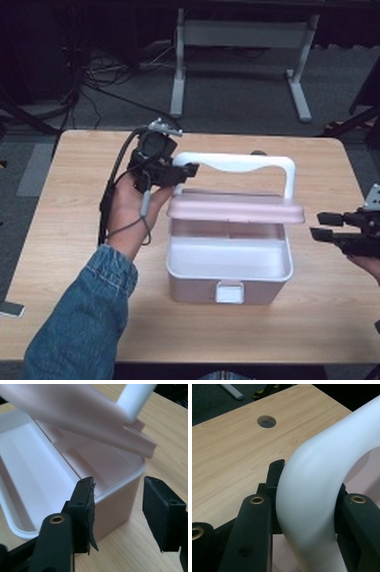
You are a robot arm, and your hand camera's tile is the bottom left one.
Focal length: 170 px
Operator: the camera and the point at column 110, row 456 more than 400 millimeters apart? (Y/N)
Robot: N.
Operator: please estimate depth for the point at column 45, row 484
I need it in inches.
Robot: 8.5 inches.
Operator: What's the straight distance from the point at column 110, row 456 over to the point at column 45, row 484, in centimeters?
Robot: 9.3 centimeters.
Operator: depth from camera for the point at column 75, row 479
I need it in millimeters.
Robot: 208 millimeters.
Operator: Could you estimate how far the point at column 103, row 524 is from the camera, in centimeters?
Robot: 23.0 centimeters.
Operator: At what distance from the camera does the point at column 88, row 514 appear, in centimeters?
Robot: 7.9 centimeters.
